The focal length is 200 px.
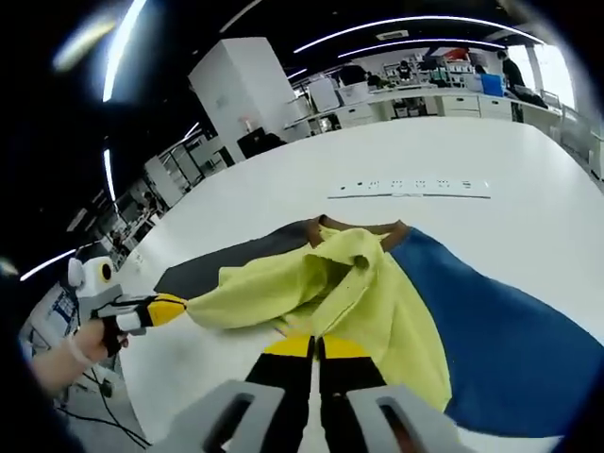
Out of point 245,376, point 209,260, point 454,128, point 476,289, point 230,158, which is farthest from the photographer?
point 230,158

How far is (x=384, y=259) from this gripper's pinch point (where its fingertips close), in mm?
85

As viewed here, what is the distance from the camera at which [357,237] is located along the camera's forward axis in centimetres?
17.8

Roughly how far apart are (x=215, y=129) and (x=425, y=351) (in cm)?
336.9

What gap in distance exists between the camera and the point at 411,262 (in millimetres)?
193

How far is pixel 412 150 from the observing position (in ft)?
1.338

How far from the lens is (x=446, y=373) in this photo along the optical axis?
0.102 metres

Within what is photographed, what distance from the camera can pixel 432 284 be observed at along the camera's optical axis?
16.5cm

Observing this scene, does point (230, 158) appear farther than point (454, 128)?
Yes

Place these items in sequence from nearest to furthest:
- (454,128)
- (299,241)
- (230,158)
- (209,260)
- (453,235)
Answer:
(453,235), (299,241), (209,260), (454,128), (230,158)

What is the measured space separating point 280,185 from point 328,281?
0.404m

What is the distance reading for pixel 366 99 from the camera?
169.8 cm

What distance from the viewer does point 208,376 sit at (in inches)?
7.04

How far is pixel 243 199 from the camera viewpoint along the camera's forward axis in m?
0.580

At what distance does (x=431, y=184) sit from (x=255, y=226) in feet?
1.149

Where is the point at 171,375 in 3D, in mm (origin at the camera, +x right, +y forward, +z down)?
(-212, 191, 198)

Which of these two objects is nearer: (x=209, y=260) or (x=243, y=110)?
(x=209, y=260)

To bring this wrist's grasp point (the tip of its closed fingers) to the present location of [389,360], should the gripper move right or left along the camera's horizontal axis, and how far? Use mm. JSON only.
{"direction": "right", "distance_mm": 50}

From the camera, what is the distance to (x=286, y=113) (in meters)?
2.121

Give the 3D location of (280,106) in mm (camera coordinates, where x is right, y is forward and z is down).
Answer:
(-454, 2305, -1921)

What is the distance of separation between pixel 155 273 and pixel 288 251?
512 mm

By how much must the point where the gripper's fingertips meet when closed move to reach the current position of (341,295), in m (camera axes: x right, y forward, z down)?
(0.011, 0.023, -0.014)

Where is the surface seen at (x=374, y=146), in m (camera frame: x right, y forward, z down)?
(0.175, 0.507, -0.275)

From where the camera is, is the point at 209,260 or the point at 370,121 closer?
the point at 209,260

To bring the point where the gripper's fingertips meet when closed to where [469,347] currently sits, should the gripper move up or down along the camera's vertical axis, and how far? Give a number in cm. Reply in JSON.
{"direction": "down", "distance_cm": 3.1}

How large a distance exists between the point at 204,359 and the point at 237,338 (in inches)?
2.48

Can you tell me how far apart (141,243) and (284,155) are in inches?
47.99
